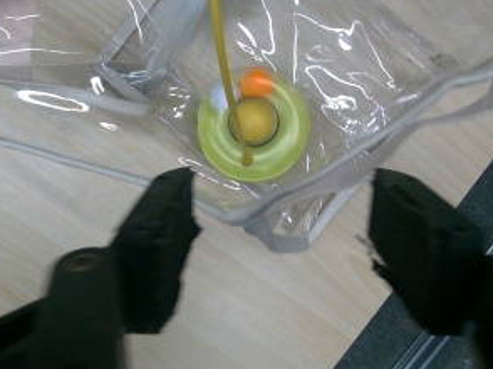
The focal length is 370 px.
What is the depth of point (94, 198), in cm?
32.0
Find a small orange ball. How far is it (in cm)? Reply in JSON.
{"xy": [257, 84], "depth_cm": 27.6}
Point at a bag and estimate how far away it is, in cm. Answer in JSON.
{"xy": [67, 67], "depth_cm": 30.5}
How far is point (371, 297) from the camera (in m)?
0.356
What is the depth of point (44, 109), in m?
0.308
